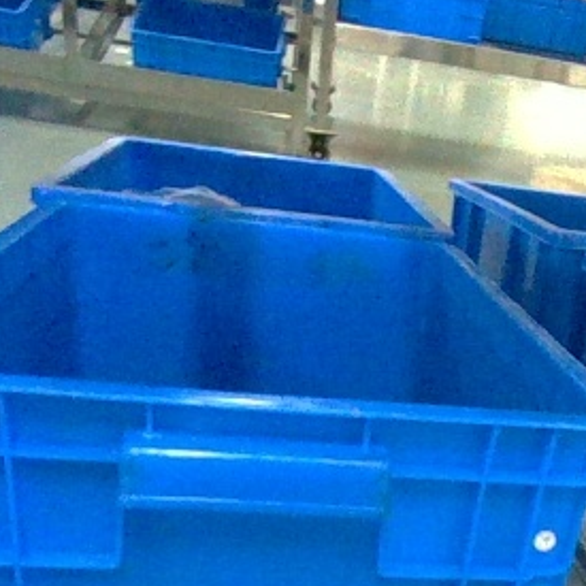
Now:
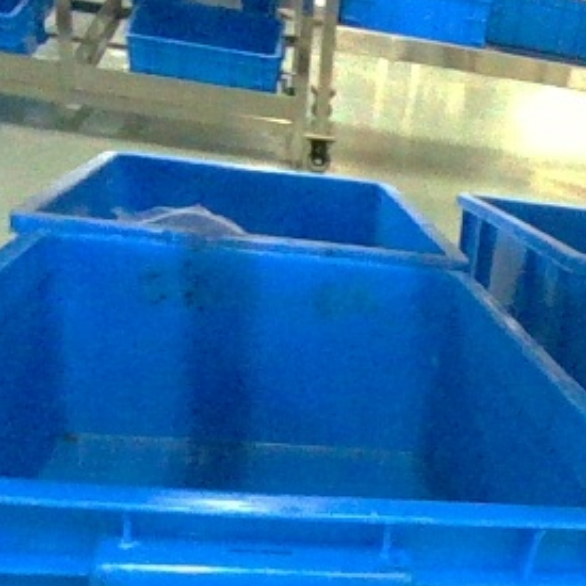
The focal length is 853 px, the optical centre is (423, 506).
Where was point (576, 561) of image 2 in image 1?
[530, 460]
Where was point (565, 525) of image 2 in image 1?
[518, 424]
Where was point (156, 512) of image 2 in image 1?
[174, 404]
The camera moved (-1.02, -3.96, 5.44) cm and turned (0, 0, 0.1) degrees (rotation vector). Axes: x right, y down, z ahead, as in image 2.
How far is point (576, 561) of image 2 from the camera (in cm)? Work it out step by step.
In image 1: (530, 460)
Lens distortion: small
Without the rotation = (530, 460) rotated by (0, 0, -0.1) degrees = (530, 460)
Shift in y = 460 - 561 = -101 px
Pixels from centre = 460 - 506 = -46 px
Depth = (focal length · move down - pixels from centre · move ahead) / shift = (853 · (-3.96) - (-46) · 5.44) / (-101) = (-3377.88 - (-250.24)) / (-101) = -3127.64 / (-101) = 31.0 cm
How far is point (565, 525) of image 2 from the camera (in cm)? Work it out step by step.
In image 1: (518, 424)
Lens distortion: small
Without the rotation = (518, 424) rotated by (0, 0, -0.1) degrees = (518, 424)
Shift in y = 424 - 525 = -101 px
Pixels from centre = 424 - 506 = -82 px
Depth = (focal length · move down - pixels from centre · move ahead) / shift = (853 · (-3.96) - (-82) · 5.44) / (-101) = (-3377.88 - (-446.08)) / (-101) = -2931.8 / (-101) = 29.0 cm
